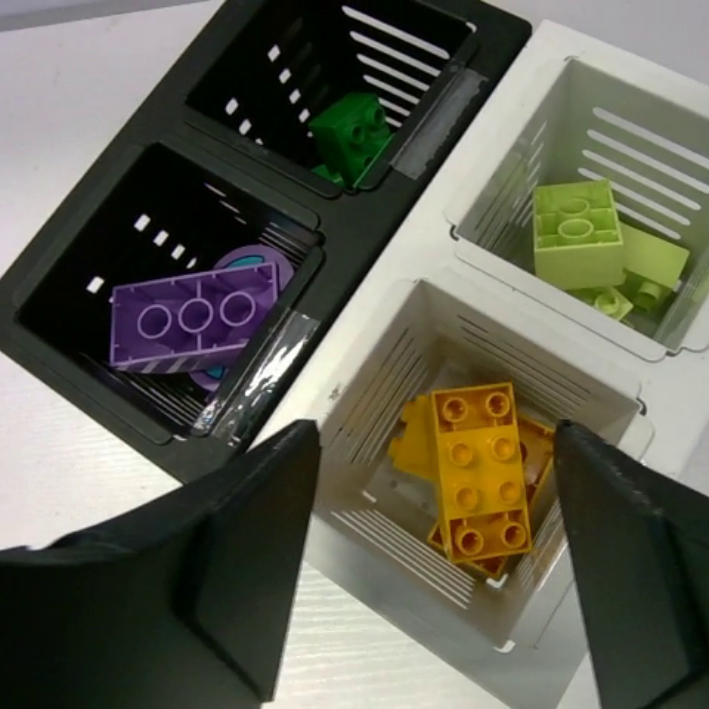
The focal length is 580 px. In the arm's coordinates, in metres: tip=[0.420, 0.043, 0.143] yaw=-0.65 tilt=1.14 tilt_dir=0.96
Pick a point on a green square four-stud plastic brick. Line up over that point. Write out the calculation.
Green square four-stud plastic brick: at (578, 237)
Going straight down, the gripper lands at: (451, 458)
Offset right in the picture ≈ 0.050 m
Offset up in the picture ≈ 0.081 m
Picture right, in the arm's axes = (cos(yaw), sin(yaw)) = (cos(-0.65), sin(-0.65)) = (0.796, -0.605)
Picture up, in the arm's axes = (-sin(yaw), cos(yaw)) = (0.605, 0.796)
Move = offset right × picture right + offset up × picture up = 0.050 × (0.796, -0.605) + 0.081 × (0.605, 0.796) = (0.089, 0.034) m
Target = tip + move = (0.420, 0.043) + (0.089, 0.034) = (0.509, 0.077) m
Distance to move = √(0.089² + 0.034²) = 0.095 m
Already lined up (within 0.02 m)? 0.095 ≥ 0.02, so no
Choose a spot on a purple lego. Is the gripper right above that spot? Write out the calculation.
Purple lego: at (188, 324)
Going straight down, the gripper lands at: (451, 458)
Offset right in the picture ≈ -0.094 m
Offset up in the picture ≈ 0.048 m
Picture right, in the arm's axes = (cos(yaw), sin(yaw)) = (cos(-0.65), sin(-0.65)) = (0.796, -0.605)
Picture up, in the arm's axes = (-sin(yaw), cos(yaw)) = (0.605, 0.796)
Move = offset right × picture right + offset up × picture up = -0.094 × (0.796, -0.605) + 0.048 × (0.605, 0.796) = (-0.046, 0.095) m
Target = tip + move = (0.420, 0.043) + (-0.046, 0.095) = (0.374, 0.138) m
Distance to move = √((-0.046)² + 0.095²) = 0.106 m
Lined up (within 0.02 m)? 0.106 ≥ 0.02, so no
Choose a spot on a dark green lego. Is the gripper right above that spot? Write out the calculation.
Dark green lego: at (352, 132)
Going straight down, the gripper lands at: (451, 458)
Offset right in the picture ≈ -0.043 m
Offset up in the picture ≈ 0.148 m
Picture right, in the arm's axes = (cos(yaw), sin(yaw)) = (cos(-0.65), sin(-0.65)) = (0.796, -0.605)
Picture up, in the arm's axes = (-sin(yaw), cos(yaw)) = (0.605, 0.796)
Move = offset right × picture right + offset up × picture up = -0.043 × (0.796, -0.605) + 0.148 × (0.605, 0.796) = (0.055, 0.144) m
Target = tip + move = (0.420, 0.043) + (0.055, 0.144) = (0.475, 0.187) m
Distance to move = √(0.055² + 0.144²) = 0.154 m
Lined up (within 0.02 m)? 0.154 ≥ 0.02, so no
